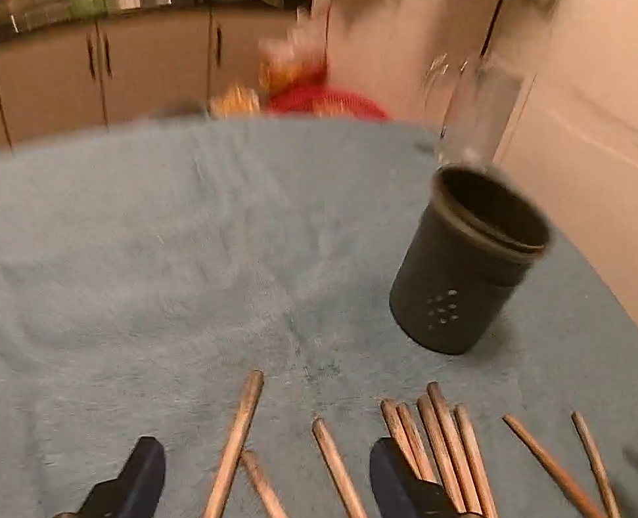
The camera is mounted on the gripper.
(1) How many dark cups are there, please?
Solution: Just one.
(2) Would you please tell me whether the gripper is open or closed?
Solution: It is open.
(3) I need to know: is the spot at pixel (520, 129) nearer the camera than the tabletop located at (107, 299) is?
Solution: no
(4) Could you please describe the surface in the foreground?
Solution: It is a table covered with a slightly wrinkled blue-grey cloth.
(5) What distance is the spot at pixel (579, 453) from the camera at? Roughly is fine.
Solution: around 211 mm
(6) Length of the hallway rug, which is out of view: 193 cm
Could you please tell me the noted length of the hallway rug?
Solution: 193 cm
